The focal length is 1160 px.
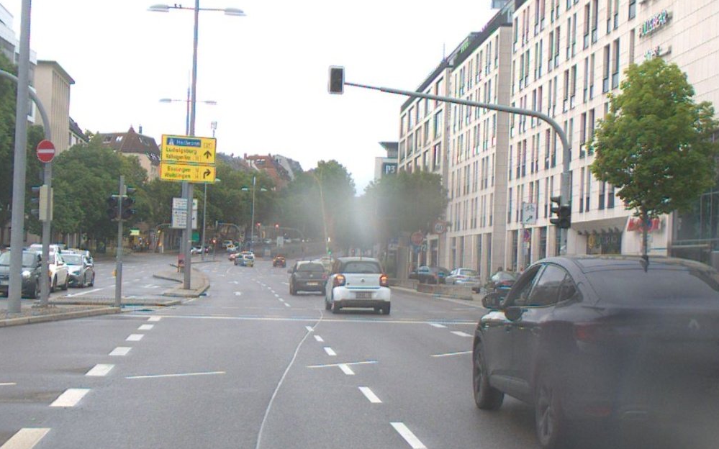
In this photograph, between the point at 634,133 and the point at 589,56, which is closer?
the point at 634,133

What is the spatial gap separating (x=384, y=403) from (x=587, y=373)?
14.2 ft

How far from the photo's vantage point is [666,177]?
122ft

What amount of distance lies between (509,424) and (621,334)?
3150 millimetres

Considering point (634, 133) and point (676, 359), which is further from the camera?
point (634, 133)

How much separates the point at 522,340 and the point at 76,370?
7014 millimetres

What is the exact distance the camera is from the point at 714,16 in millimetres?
52919

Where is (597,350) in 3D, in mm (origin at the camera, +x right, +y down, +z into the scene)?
(1725, 876, 8601)

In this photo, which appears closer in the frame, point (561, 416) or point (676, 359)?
point (676, 359)

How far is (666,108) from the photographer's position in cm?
3688

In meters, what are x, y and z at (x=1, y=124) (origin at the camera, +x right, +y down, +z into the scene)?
(-19.05, -5.11, 60.70)

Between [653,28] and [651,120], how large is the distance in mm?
27033

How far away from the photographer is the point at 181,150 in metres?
52.8

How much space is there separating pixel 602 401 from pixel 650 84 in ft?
95.3

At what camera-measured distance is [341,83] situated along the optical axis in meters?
32.1

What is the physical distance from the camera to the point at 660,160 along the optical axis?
1410 inches

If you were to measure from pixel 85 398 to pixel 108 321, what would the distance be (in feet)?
41.6

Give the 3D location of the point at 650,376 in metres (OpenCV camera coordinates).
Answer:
(2.04, 1.02, 8.34)

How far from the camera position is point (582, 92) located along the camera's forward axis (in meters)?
73.9

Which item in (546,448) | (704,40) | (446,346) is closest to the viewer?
(546,448)

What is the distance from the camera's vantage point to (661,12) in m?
59.7

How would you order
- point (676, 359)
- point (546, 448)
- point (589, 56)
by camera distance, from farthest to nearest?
point (589, 56), point (546, 448), point (676, 359)

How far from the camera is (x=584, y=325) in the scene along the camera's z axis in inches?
349
